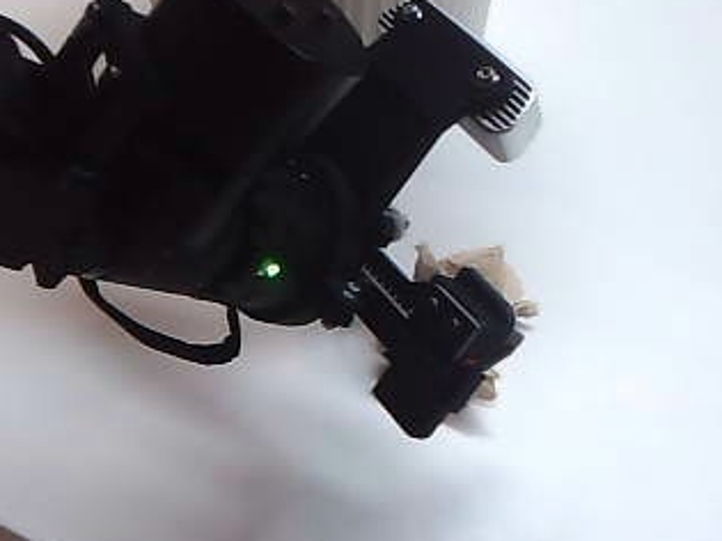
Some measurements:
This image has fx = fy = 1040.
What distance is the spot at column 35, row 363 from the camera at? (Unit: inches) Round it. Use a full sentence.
The range from the camera to the spot at column 35, row 363 is 20 inches.
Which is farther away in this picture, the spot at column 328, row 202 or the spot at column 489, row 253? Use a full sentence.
Comparing how far the spot at column 328, row 202 and the spot at column 489, row 253 are from the camera, the farther is the spot at column 489, row 253.
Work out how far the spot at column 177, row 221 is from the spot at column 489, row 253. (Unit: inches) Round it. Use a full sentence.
The spot at column 489, row 253 lies at a distance from the spot at column 177, row 221 of about 9 inches.
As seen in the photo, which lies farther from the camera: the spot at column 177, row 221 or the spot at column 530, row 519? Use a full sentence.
As for the spot at column 177, row 221 and the spot at column 530, row 519, the farther away is the spot at column 530, row 519.
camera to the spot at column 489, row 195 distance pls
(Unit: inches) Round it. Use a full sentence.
The camera is separated from the spot at column 489, row 195 by 22 inches.
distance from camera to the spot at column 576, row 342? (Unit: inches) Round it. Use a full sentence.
From the lens, the spot at column 576, row 342 is about 20 inches away.
